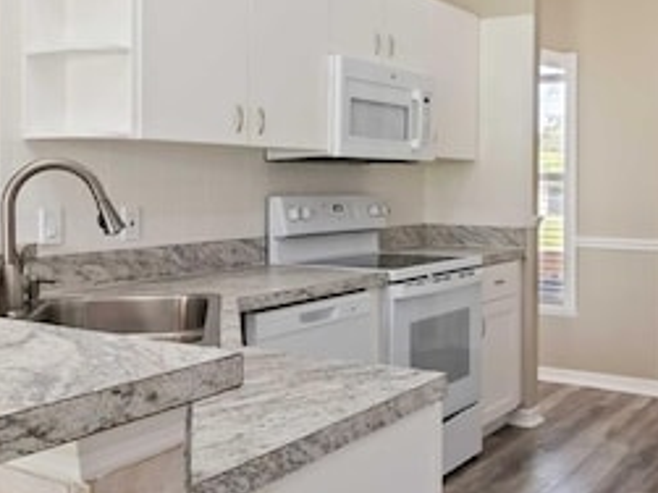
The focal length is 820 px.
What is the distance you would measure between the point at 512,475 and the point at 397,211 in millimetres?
1393

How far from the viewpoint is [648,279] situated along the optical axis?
15.0ft

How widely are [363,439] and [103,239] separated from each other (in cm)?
188

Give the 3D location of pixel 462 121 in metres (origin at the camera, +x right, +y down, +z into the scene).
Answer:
(0.67, -0.62, 3.99)

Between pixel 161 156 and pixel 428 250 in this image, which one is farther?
pixel 428 250

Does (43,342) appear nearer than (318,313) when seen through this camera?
Yes

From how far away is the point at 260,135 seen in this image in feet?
9.57

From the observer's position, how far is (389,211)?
13.1 ft

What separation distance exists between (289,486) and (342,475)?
0.34 feet

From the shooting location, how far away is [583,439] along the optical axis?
3.88 m

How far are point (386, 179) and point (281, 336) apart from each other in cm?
159

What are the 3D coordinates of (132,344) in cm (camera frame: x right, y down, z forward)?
(-17, 8, 75)

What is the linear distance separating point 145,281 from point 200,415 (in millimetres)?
1852

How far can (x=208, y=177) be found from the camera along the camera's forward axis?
315cm

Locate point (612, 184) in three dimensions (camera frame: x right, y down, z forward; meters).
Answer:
(1.72, -0.37, 4.74)

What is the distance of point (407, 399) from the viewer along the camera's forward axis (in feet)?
3.78

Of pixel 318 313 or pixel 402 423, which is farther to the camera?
pixel 318 313

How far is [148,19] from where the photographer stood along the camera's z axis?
8.20 ft

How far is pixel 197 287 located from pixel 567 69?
3.10 m

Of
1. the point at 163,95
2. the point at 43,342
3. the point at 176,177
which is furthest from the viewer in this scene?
the point at 176,177

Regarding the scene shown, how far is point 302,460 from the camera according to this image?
96cm

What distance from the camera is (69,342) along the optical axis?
0.76m

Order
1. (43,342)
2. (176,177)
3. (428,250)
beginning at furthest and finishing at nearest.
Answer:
(428,250), (176,177), (43,342)
